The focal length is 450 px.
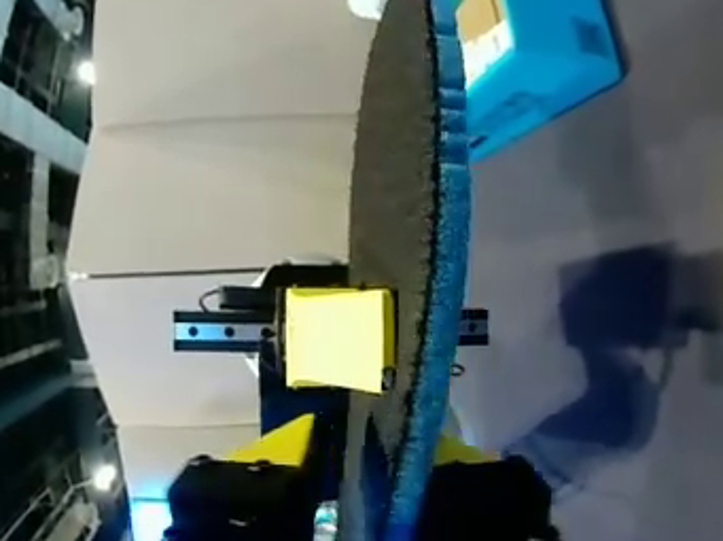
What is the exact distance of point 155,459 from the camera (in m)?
1.781

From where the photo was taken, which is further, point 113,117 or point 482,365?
point 113,117

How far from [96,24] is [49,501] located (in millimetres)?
6636

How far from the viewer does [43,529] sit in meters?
4.572

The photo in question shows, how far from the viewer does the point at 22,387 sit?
4.549 m

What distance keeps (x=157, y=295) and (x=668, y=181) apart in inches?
62.93

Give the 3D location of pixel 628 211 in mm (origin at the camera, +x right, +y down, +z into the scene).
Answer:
(276, -59, 400)

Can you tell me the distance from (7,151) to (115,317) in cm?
478.1

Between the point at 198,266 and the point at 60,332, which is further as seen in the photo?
the point at 60,332

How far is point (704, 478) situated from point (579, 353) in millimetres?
228

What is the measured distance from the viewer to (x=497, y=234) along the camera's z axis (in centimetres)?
67.5

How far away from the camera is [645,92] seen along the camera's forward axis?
0.351m

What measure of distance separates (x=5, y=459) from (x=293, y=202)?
556.8cm

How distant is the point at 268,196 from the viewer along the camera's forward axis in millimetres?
1689

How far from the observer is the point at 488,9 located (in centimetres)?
59.8

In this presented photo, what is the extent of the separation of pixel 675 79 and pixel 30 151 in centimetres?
637.4

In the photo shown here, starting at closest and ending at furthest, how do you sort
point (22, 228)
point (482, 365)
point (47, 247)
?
point (482, 365), point (22, 228), point (47, 247)

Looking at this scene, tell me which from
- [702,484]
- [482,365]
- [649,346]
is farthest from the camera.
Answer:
[482,365]

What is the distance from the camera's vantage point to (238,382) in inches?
70.61

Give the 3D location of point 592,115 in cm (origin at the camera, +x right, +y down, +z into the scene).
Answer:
(26.1, -17.2, 43.4)

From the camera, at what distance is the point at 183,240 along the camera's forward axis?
157.0 centimetres

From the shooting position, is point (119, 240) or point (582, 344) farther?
point (119, 240)

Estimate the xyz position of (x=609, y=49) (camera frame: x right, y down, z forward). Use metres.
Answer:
(0.258, -0.226, 0.370)
